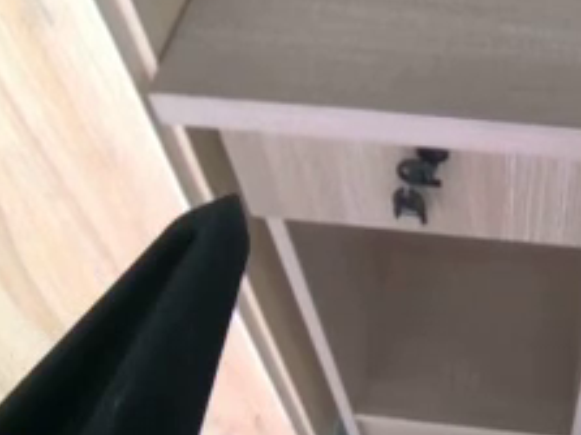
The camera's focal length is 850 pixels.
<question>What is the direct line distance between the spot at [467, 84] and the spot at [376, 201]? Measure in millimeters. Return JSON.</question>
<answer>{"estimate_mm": 120}</answer>
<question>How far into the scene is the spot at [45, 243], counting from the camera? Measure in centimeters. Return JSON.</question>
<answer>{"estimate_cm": 76.8}</answer>
